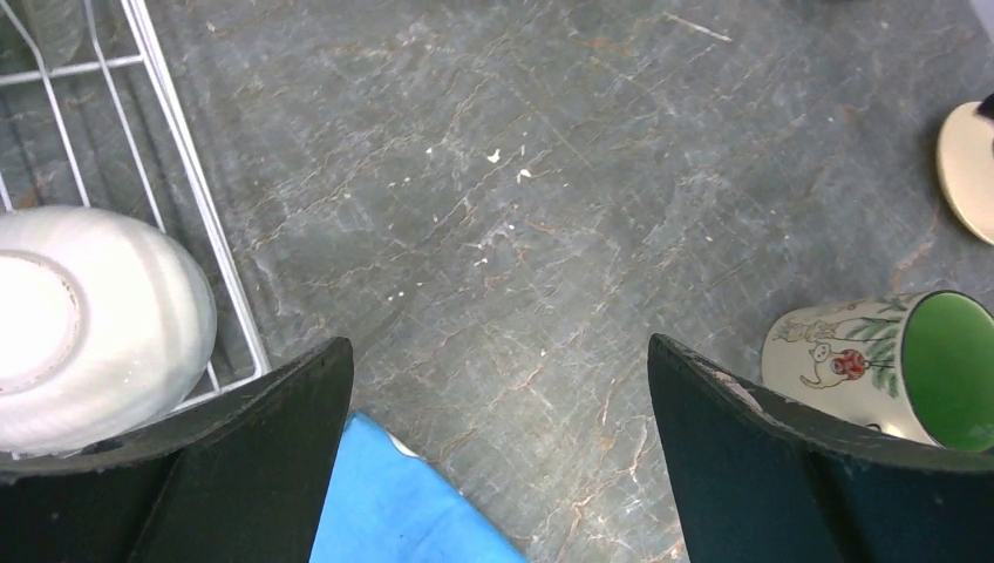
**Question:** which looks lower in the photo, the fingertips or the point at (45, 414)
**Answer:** The point at (45, 414) is lower in the photo.

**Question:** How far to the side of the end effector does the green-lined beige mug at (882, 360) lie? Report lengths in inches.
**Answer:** That's 9.1 inches right.

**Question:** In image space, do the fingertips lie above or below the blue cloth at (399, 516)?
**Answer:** The fingertips appear above the blue cloth at (399, 516) in the shot.

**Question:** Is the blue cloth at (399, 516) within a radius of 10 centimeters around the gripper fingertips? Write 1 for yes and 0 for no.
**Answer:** 0

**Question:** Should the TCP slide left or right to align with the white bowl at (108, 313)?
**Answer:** For the white bowl at (108, 313), it's left.

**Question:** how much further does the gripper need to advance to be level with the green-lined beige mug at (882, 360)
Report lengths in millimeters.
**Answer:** 75 millimeters or so.

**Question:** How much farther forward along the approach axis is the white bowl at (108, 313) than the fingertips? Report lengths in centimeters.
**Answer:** Estimated 4.4 centimeters.

